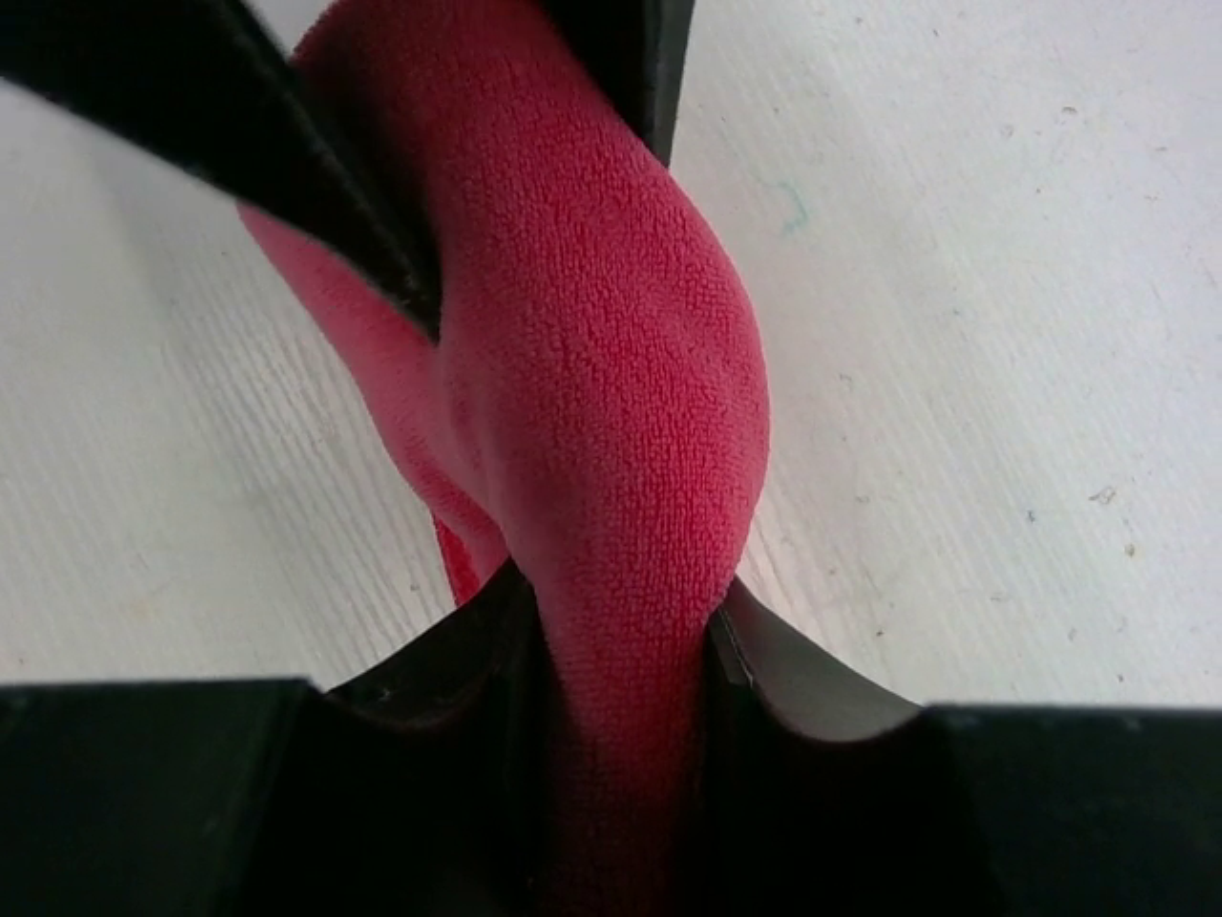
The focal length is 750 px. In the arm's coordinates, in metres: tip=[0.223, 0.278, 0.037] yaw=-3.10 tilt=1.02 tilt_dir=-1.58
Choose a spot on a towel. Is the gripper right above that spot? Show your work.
Towel: pixel (579, 430)
Going straight down, the gripper lands at: (619, 560)
Offset right in the picture ≈ -0.009 m
Offset up in the picture ≈ 0.017 m
Picture right, in the arm's axes = (cos(yaw), sin(yaw)) = (cos(-3.10), sin(-3.10)) = (-0.999, -0.042)
Picture up, in the arm's axes = (-sin(yaw), cos(yaw)) = (0.042, -0.999)
Move = offset right × picture right + offset up × picture up = -0.009 × (-0.999, -0.042) + 0.017 × (0.042, -0.999) = (0.010, -0.017) m
Target = tip + move = (0.223, 0.278) + (0.010, -0.017) = (0.233, 0.261) m
Distance to move = √(0.010² + (-0.017)²) = 0.01972 m
Lined up (within 0.02 m)? 0.01972 < 0.02, so yes
